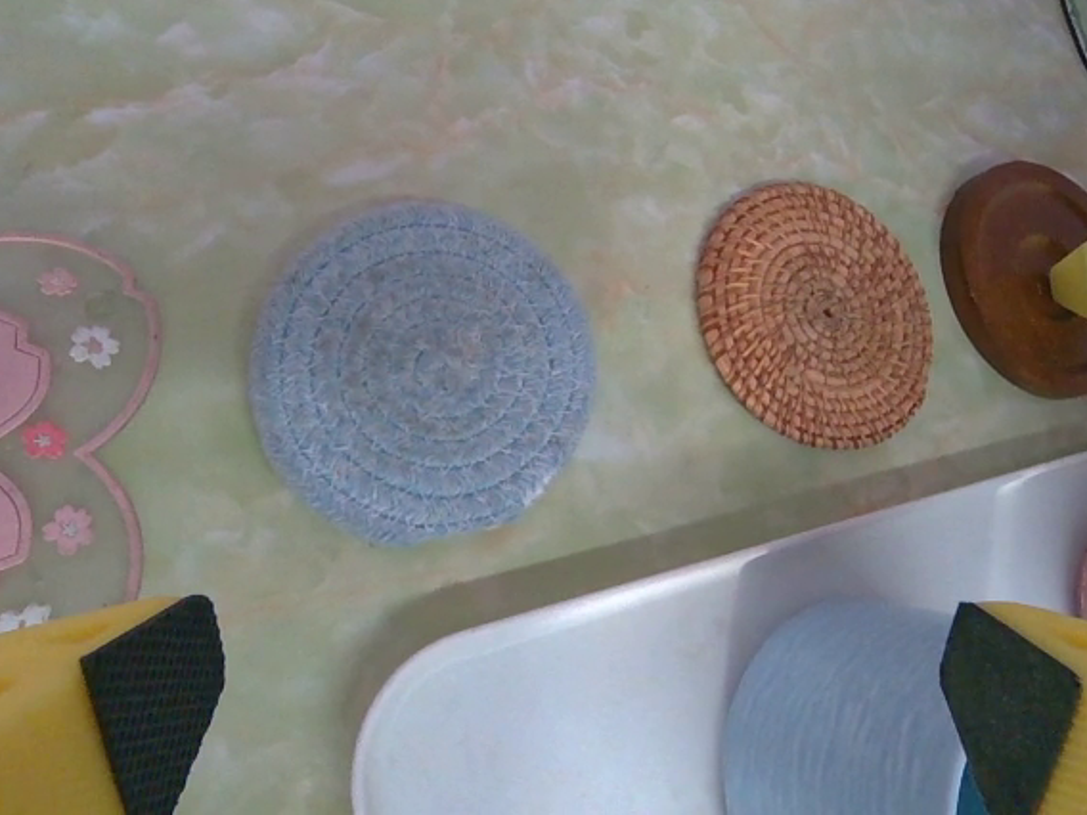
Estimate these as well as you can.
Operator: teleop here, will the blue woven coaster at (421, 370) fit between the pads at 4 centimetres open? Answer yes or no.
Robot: no
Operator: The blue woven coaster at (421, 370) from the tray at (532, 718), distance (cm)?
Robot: 10.8
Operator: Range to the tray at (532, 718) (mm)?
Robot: 219
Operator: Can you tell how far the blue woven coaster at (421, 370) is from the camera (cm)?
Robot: 23.0
